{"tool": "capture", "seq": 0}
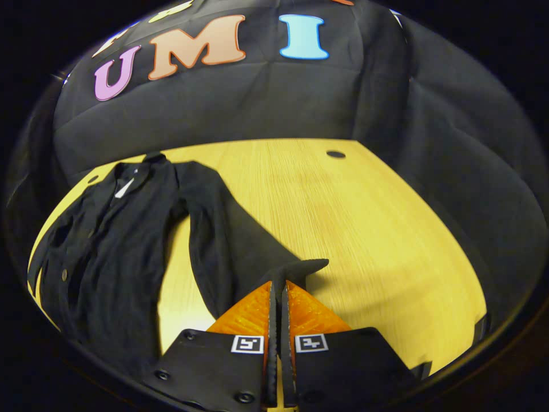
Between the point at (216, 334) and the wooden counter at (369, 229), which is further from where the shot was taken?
the wooden counter at (369, 229)
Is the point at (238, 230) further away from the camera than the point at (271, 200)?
nope
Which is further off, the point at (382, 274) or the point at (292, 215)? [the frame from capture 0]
the point at (292, 215)
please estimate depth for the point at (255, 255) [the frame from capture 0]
about 8.9 inches
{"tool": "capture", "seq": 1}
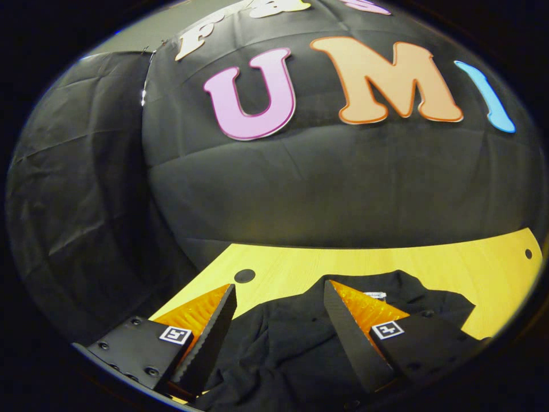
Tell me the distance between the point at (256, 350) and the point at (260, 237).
about 17.3 inches
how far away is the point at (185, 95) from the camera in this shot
about 21.3 inches
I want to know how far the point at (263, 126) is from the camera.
about 19.5 inches
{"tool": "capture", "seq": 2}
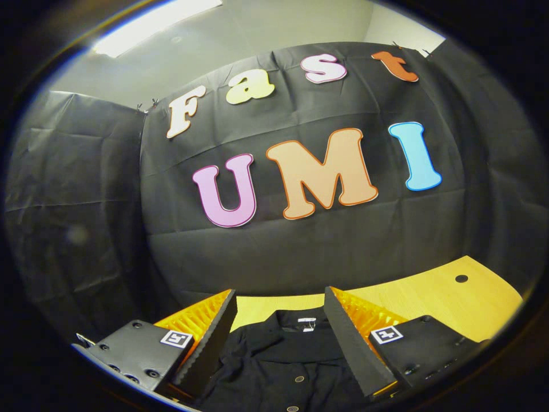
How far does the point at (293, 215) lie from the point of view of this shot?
about 28.3 inches
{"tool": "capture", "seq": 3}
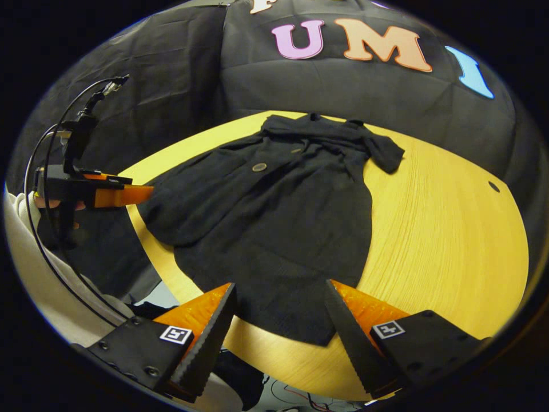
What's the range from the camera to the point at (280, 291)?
about 6.1 inches
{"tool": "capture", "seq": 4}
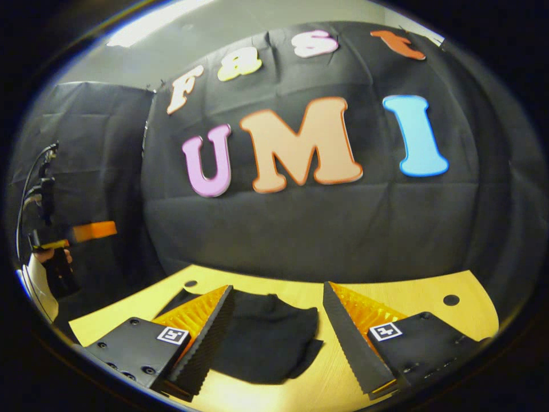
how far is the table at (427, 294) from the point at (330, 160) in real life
about 19.1 inches
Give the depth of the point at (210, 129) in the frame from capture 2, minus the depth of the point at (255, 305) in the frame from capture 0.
29.0 inches
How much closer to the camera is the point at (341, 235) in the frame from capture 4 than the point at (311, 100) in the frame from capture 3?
8.1 inches
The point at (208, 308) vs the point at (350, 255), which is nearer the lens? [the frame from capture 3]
the point at (208, 308)
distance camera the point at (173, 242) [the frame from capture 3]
about 8.0 inches
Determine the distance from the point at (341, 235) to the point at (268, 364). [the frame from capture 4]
about 16.6 inches
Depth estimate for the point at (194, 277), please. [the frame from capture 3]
about 6.9 inches
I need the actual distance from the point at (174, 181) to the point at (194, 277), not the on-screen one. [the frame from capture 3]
about 8.6 inches
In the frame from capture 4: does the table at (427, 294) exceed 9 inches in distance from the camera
yep
